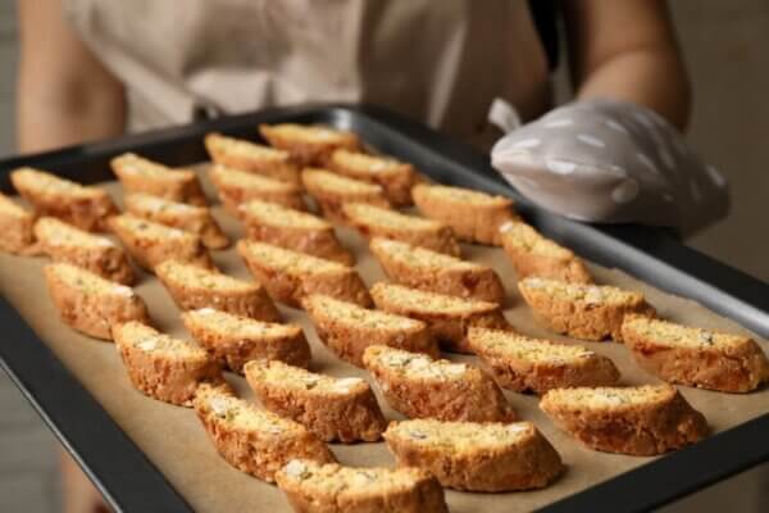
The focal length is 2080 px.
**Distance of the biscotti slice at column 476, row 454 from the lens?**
86.2 centimetres

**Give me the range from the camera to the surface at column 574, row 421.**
90.3 centimetres

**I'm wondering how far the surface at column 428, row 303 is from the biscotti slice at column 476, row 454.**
17.1 centimetres

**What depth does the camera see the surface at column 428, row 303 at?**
102.1 centimetres

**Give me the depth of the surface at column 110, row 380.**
97.5 centimetres

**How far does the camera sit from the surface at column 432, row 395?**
92.1 centimetres

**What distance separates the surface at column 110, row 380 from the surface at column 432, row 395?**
15.9 centimetres

